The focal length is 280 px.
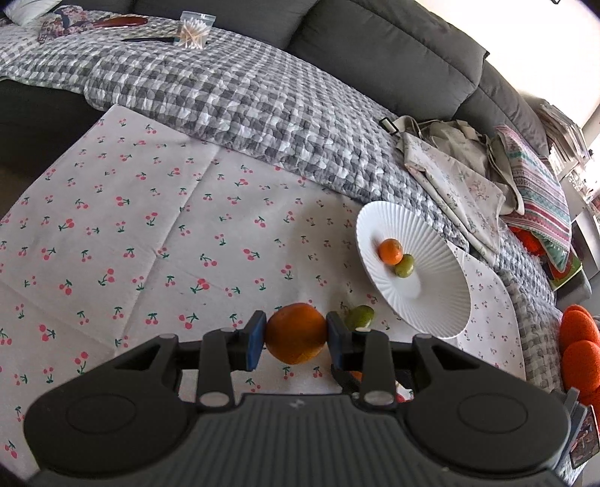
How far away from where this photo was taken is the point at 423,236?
411 millimetres

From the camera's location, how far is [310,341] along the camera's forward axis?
0.135 m

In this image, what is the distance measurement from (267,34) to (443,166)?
62.7 centimetres

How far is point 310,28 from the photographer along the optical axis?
64.8 cm

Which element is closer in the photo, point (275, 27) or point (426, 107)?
point (275, 27)

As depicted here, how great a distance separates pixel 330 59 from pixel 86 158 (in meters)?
0.723

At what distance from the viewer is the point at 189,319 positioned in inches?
8.76

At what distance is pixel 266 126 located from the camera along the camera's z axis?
0.370m

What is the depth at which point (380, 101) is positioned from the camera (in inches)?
29.15

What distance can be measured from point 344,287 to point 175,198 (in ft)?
0.710

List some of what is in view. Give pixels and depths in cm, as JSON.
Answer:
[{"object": "cherry-print cloth", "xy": [149, 244], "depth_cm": 24.4}, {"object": "grey checked blanket", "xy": [244, 97], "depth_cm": 36.2}]

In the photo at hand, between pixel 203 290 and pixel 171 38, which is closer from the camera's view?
pixel 203 290

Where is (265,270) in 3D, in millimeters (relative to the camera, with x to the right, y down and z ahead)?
(-32, 19, 287)

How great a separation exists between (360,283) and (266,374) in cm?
16.2

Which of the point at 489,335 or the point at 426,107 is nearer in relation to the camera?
the point at 489,335

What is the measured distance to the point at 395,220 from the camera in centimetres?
39.9

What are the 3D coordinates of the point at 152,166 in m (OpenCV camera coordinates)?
(-0.176, -0.104, 0.299)

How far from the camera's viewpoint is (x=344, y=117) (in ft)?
1.538
